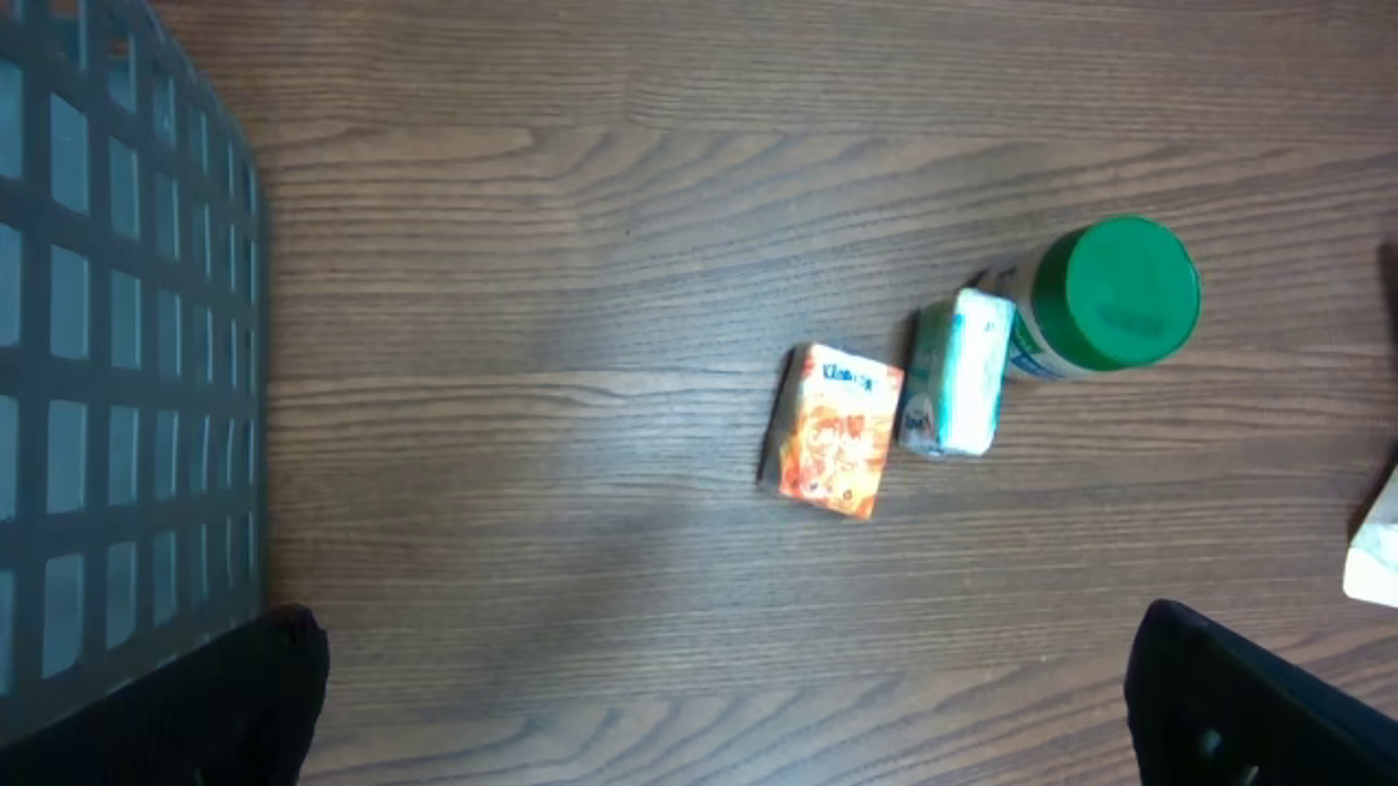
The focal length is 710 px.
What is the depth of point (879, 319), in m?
0.373
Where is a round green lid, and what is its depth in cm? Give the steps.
Pixel: (1119, 295)
Edges: (1041, 326), (1193, 265)
Span in pixels = sqrt((1193 - 1041)**2 + (326 - 265)**2) = 164 px
Actual span ~ 7.1 cm
Depth = focal length * actual span / span in pixels = 710 * 7.1 / 164 = 30.7 cm
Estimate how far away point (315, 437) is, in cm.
32.7
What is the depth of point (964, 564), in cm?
37.0
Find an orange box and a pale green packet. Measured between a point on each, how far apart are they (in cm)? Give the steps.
Orange box: at (837, 405), depth ~ 33.6 cm
Pale green packet: at (949, 418), depth ~ 32.3 cm
Difference across the image ~ 4.9 cm
Depth difference = 33.6 - 32.3 = 1.3 cm
Straight-line distance = sqrt(difference across the image**2 + depth difference**2) = sqrt(4.9**2 + 1.3**2) = 5.1 cm
